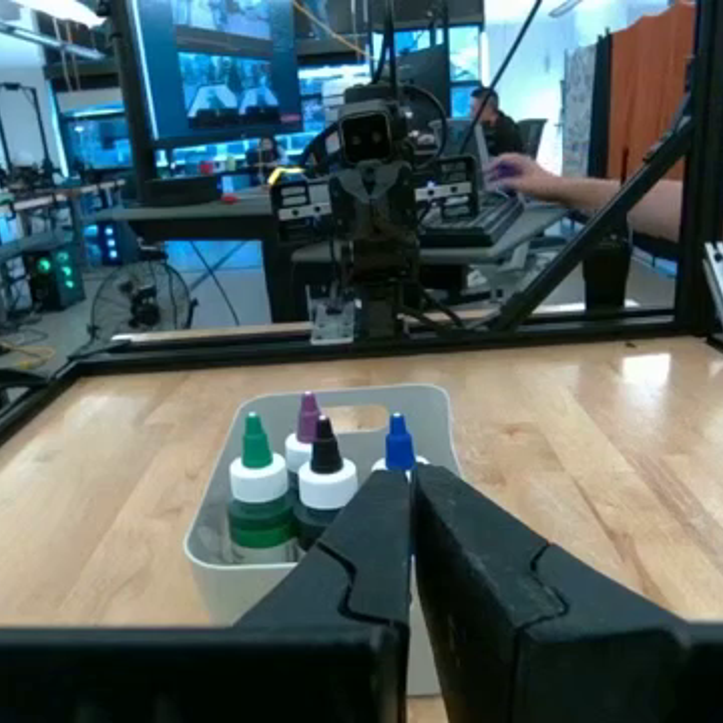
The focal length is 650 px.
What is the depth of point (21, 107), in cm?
499.0
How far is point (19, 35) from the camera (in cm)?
491.1
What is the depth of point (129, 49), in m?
1.17
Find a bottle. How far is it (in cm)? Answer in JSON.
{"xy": [264, 533], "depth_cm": 31.0}
